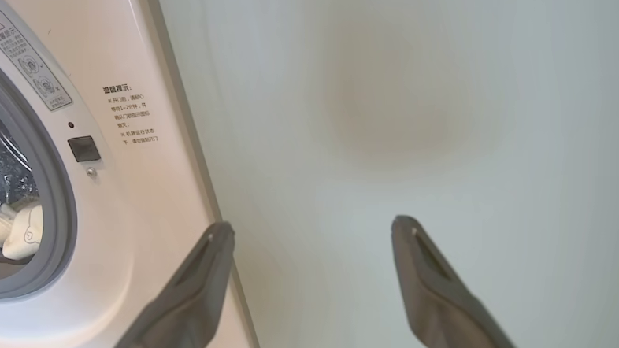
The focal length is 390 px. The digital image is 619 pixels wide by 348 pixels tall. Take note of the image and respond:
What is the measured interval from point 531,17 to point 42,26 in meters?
0.33

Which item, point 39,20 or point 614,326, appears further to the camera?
point 614,326

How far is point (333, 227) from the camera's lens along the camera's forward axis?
1.090ft

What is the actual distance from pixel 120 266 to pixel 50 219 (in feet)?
0.26

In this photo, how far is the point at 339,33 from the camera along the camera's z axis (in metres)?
0.26

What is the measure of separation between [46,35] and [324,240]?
10.35 inches

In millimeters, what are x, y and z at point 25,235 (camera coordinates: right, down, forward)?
(-352, 76, 469)

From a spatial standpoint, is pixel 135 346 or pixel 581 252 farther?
pixel 581 252

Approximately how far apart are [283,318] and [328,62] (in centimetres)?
25.9

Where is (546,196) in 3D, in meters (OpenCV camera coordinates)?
(0.193, 0.018, 0.307)

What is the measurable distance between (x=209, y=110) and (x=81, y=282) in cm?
26.9

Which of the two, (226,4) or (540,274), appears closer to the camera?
(226,4)

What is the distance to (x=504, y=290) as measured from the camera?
35.5 cm

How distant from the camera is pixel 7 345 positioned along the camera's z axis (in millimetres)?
470

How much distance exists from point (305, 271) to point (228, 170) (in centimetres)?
12.2

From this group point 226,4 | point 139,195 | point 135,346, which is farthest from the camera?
point 139,195

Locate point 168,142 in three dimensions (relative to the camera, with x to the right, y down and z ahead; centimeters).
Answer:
(-11.1, -2.4, 30.2)

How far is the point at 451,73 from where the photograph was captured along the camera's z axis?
266mm

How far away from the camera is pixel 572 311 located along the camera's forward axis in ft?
1.19

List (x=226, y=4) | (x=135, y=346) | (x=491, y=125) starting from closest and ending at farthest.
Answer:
(x=135, y=346), (x=226, y=4), (x=491, y=125)

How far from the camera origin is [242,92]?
280 millimetres

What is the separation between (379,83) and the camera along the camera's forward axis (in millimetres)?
272

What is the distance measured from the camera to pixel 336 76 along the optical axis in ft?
0.89
